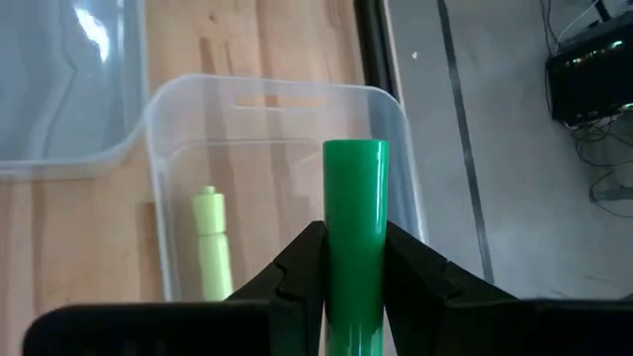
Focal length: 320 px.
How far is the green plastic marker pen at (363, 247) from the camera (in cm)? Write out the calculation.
Real size ≈ 1.4 cm
Opposite edges: (329, 247), (384, 247)
Size in the image = 384 - 329 = 55 px
Depth = focal length · real size / size in the image = 320 · 1.4 / 55 = 8.1 cm
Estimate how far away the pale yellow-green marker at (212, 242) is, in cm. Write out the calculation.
Real size ≈ 1.8 cm
Opposite edges: (196, 244), (228, 241)
Size in the image = √((228 - 196)² + (244 - 241)²) = 32 px
Depth = focal length · real size / size in the image = 320 · 1.8 / 32 = 18.0 cm
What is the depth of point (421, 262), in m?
0.073
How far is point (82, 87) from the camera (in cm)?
17.4
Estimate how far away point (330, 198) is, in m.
0.083
